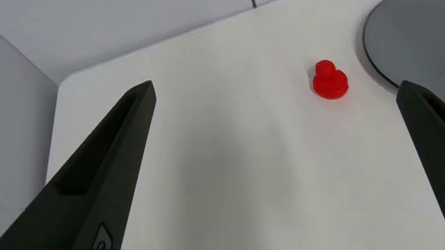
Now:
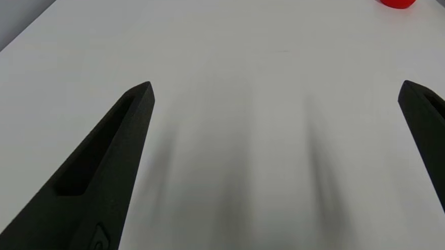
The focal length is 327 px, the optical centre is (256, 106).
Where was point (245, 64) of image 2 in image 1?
[229, 231]
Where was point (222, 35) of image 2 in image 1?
[200, 197]
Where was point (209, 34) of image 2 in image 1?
[189, 200]
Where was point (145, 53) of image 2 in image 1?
[148, 247]
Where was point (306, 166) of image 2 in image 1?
out of view
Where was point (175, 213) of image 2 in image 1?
out of view
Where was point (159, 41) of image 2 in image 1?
[152, 225]
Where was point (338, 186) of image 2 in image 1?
out of view
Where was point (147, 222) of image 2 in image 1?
out of view
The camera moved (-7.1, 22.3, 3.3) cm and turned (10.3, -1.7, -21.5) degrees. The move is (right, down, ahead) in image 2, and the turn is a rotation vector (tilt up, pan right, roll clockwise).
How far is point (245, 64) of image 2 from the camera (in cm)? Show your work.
In image 1: (229, 231)
Lens distortion: small
Without the rotation = (229, 231) rotated by (-10.3, 1.7, 21.5) degrees = (178, 283)
Parallax in y = 283 - 64 = 219 px
Pixels from centre = 283 - 106 = 177 px
Depth = (focal length * move down - pixels from centre * move ahead) / parallax = (327 * 22.3 - 177 * 3.3) / 219 = (7292.1 - 584.1) / 219 = 6708 / 219 = 30.6 cm
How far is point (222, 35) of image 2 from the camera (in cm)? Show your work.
In image 1: (200, 197)
Lens distortion: small
Without the rotation = (200, 197) rotated by (-10.3, 1.7, 21.5) degrees = (164, 235)
Parallax in y = 235 - 35 = 200 px
Pixels from centre = 235 - 106 = 129 px
Depth = (focal length * move down - pixels from centre * move ahead) / parallax = (327 * 22.3 - 129 * 3.3) / 200 = (7292.1 - 425.7) / 200 = 6866.4 / 200 = 34.3 cm
